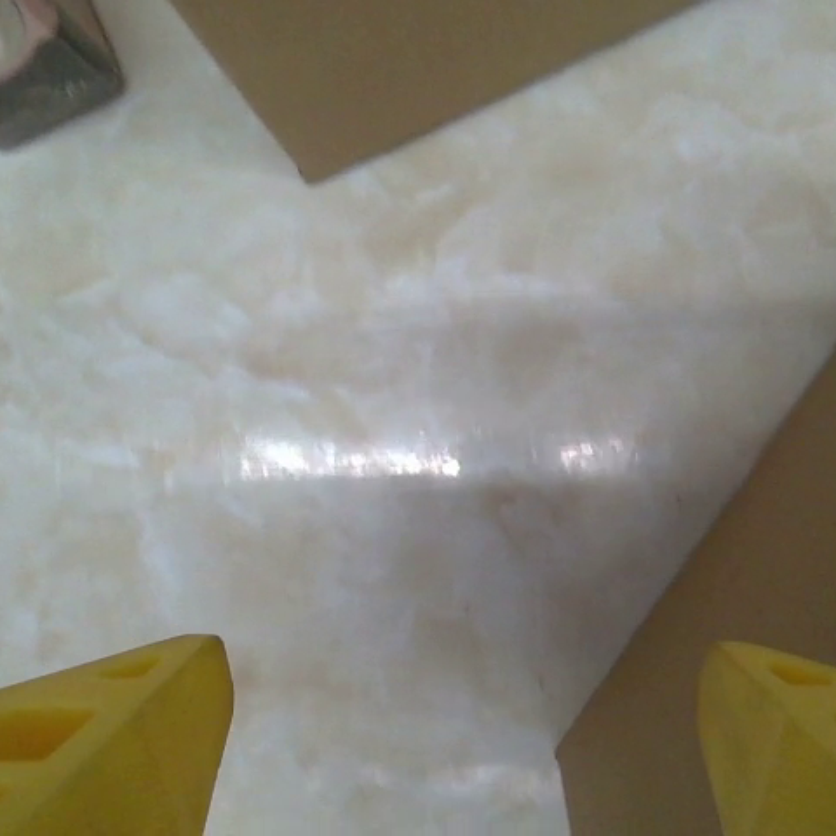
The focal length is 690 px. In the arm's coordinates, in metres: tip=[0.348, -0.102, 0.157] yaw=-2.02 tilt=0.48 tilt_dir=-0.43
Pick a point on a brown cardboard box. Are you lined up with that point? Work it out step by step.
Brown cardboard box: at (349, 79)
Where the gripper would land: (466, 534)
Offset right in the picture ≈ -0.033 m
Offset up in the picture ≈ 0.132 m
Picture right, in the arm's axes = (cos(yaw), sin(yaw)) = (cos(-2.02), sin(-2.02)) = (-0.434, -0.901)
Picture up, in the arm's axes = (-sin(yaw), cos(yaw)) = (0.901, -0.434)
Move = offset right × picture right + offset up × picture up = -0.033 × (-0.434, -0.901) + 0.132 × (0.901, -0.434) = (0.133, -0.028) m
Target = tip + move = (0.348, -0.102) + (0.133, -0.028) = (0.481, -0.130) m
Distance to move = √(0.133² + (-0.028)²) = 0.136 m
Lined up (within 0.02 m)? 0.136 ≥ 0.02, so no
